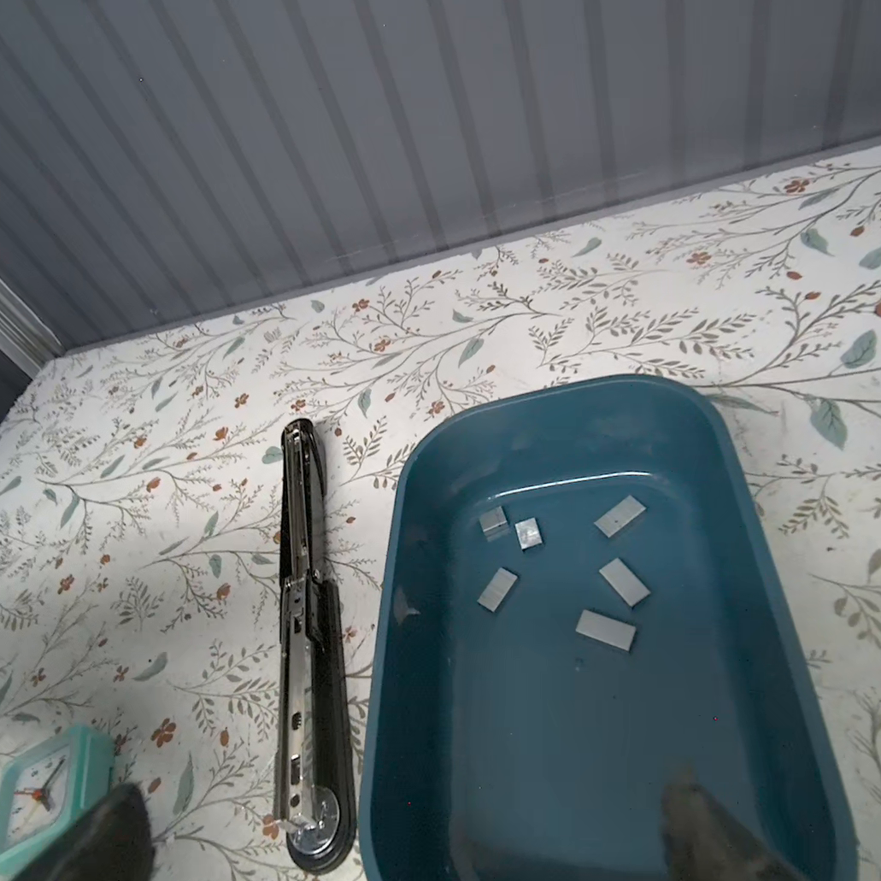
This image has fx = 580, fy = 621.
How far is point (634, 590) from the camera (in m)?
0.297
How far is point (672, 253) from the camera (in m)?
0.445
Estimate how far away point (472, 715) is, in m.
0.294
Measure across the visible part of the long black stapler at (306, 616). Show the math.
True size ≈ 28.4 cm
Edge pixels: (298, 420), (318, 872)
Apparent size = sqrt((318 - 298)^2 + (872 - 420)^2) = 452 px
